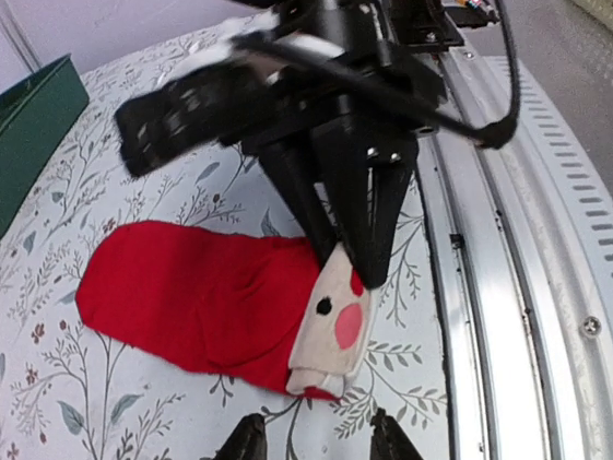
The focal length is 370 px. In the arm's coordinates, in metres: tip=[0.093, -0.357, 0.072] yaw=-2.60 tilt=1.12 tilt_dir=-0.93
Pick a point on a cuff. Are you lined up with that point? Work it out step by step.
Cuff: at (336, 319)
Where the gripper would land if lowered vertically: (348, 452)
Error right in the picture: about 0.001 m
Error up in the picture: about 0.053 m
Picture right, in the arm's axes = (cos(yaw), sin(yaw)) = (cos(-2.60), sin(-2.60)) = (-0.857, -0.516)
Picture up, in the arm's axes = (-sin(yaw), cos(yaw)) = (0.516, -0.857)
Move = error right * picture right + error up * picture up = 0.001 * (-0.857, -0.516) + 0.053 * (0.516, -0.857) = (0.026, -0.046) m
New position = tip + move = (0.093, -0.357) + (0.026, -0.046) = (0.119, -0.403) m
Length of the move = sqrt(0.026^2 + (-0.046)^2) = 0.053 m
Lined up (within 0.02 m)? 0.053 >= 0.02, so no
